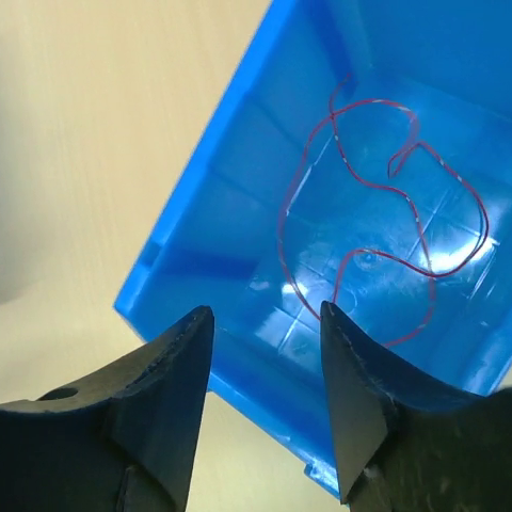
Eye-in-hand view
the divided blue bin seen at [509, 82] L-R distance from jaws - 4.7 inches right
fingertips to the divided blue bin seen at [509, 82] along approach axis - 4.7 inches
